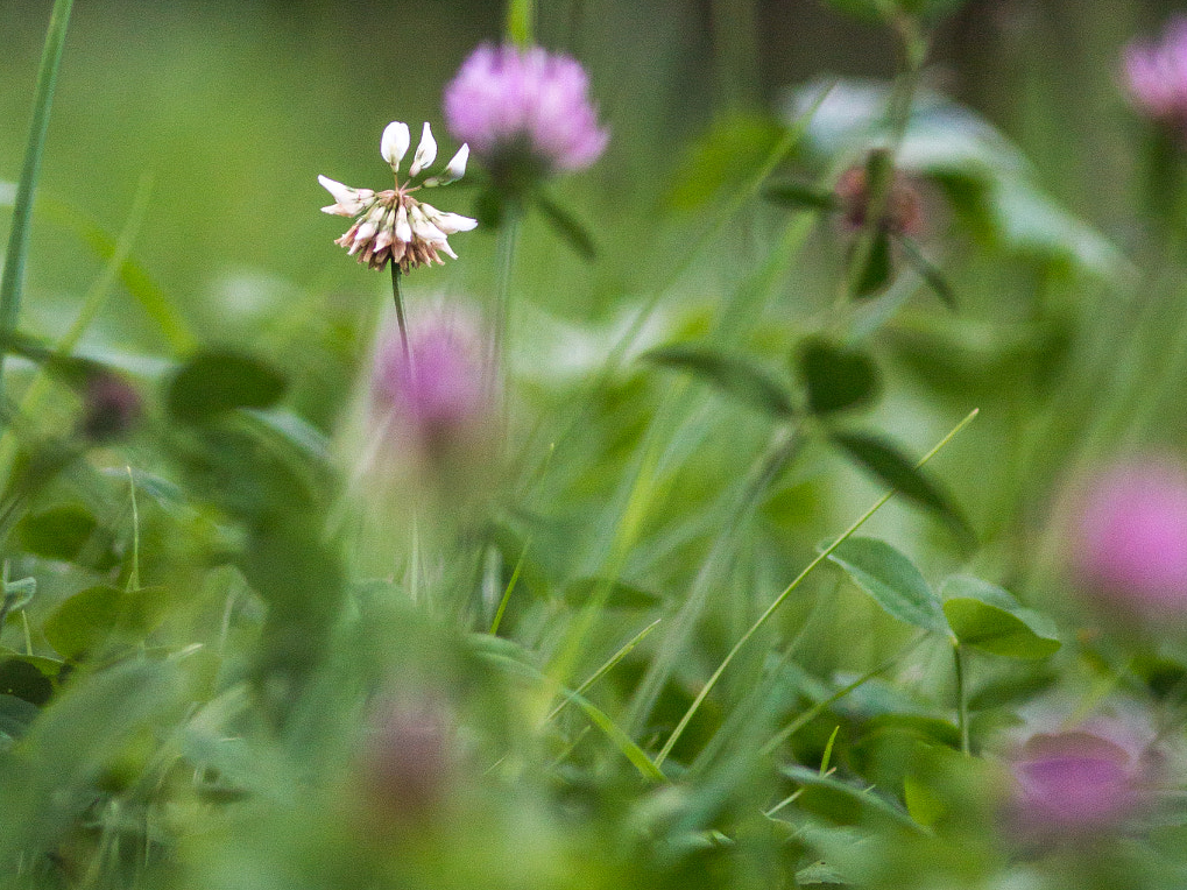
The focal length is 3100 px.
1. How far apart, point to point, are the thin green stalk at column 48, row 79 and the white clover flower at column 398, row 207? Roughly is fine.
6 cm
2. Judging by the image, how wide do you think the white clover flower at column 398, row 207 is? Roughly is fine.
2 cm
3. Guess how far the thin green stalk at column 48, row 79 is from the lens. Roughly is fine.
45 cm
